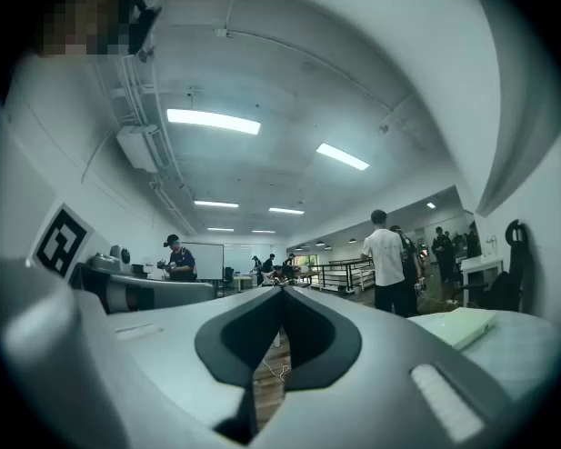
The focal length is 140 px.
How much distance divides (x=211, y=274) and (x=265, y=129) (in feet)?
11.377

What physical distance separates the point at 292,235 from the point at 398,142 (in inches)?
197.14

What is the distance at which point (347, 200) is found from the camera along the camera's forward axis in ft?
13.872

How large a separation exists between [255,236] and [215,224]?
81.29 inches

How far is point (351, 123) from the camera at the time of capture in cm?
190.0

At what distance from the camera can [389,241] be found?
1268 millimetres

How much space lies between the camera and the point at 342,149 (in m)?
2.539

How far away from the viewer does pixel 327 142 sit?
7.867 feet

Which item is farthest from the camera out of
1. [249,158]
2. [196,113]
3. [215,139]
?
[249,158]

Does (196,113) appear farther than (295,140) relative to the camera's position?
No

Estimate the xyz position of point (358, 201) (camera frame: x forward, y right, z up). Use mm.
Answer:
(3839, 2410, 713)

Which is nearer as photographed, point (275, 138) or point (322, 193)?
point (275, 138)

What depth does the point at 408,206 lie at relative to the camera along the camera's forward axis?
2506 millimetres

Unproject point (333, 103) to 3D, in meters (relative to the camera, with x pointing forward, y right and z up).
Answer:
(1.602, 0.796, 1.870)

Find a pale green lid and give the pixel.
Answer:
[462,324]

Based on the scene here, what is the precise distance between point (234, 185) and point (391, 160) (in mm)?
4359

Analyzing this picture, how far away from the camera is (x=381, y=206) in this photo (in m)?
3.139

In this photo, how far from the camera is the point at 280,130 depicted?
2179 millimetres
